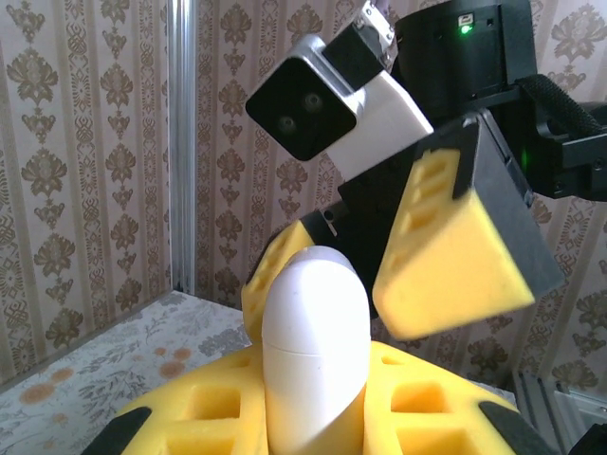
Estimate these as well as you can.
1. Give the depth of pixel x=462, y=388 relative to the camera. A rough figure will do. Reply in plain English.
Approximately 0.07 m.
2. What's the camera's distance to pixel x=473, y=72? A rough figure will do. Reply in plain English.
Roughly 0.19 m.
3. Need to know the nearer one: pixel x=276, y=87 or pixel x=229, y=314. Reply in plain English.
Pixel x=276, y=87 is nearer.
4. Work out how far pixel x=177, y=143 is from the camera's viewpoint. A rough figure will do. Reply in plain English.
Approximately 0.79 m.
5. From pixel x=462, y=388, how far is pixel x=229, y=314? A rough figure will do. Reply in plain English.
The distance is about 0.74 m.
